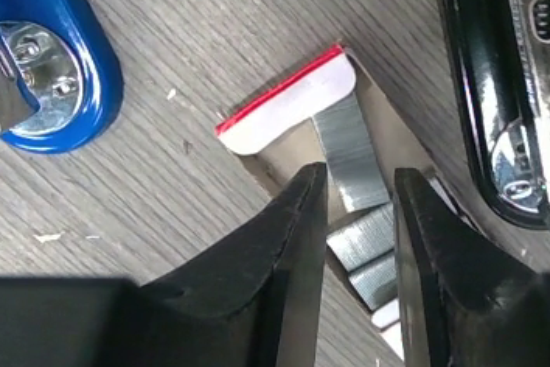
In which lateral direction, left or right, does the opened-flat blue metal stapler sit relative to the gripper?
A) right B) left

B

how far ahead of the gripper tips is the opened-flat blue metal stapler along its axis
I need it in mm.

11 mm

